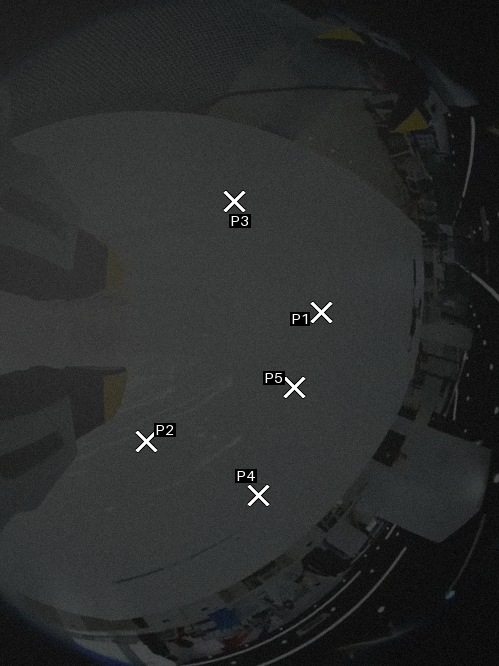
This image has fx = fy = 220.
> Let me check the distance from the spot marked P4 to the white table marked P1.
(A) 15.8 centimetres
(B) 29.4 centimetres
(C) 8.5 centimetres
B
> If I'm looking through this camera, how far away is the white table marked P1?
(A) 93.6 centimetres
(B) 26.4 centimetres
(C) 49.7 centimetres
B
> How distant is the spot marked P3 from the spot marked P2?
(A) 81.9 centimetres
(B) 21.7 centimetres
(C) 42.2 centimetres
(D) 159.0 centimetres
B
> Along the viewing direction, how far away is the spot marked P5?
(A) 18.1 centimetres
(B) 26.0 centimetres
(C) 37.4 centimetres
B
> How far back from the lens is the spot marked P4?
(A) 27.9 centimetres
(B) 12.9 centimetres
A
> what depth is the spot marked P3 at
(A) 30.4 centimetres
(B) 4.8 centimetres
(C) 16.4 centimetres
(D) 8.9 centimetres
C
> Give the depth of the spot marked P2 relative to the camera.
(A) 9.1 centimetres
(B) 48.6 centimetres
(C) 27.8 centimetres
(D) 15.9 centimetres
D
